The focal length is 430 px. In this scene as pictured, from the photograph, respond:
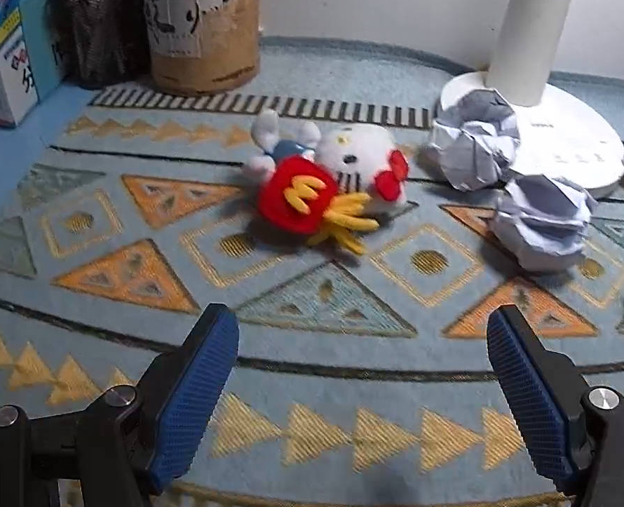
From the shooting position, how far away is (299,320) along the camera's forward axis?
0.196 meters

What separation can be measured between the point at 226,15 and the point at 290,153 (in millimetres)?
139

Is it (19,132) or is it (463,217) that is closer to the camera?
(463,217)

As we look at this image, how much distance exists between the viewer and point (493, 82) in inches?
11.82

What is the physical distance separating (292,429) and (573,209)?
0.164 metres

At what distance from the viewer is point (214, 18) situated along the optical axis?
273 millimetres

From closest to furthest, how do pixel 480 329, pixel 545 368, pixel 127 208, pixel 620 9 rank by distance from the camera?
pixel 545 368, pixel 480 329, pixel 127 208, pixel 620 9

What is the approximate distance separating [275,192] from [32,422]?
15.6 centimetres

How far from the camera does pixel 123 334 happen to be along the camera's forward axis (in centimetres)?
18.6

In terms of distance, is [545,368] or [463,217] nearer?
[545,368]

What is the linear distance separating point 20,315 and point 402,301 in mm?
196

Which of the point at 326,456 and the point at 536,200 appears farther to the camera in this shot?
the point at 536,200

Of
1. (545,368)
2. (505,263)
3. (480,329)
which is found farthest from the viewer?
(505,263)

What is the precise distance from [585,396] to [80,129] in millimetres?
343

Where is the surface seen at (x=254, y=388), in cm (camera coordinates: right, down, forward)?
(-2.5, 5.7, 17.4)

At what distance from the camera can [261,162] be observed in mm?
216

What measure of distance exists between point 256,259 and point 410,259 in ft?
0.258

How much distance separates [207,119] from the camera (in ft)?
0.978

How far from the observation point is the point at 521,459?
149 millimetres

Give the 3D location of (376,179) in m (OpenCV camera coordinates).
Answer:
(0.032, -0.036, 0.209)

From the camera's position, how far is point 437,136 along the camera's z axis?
0.252m

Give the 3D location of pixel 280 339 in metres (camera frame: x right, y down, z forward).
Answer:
(-0.014, 0.038, 0.189)

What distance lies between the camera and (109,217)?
233mm
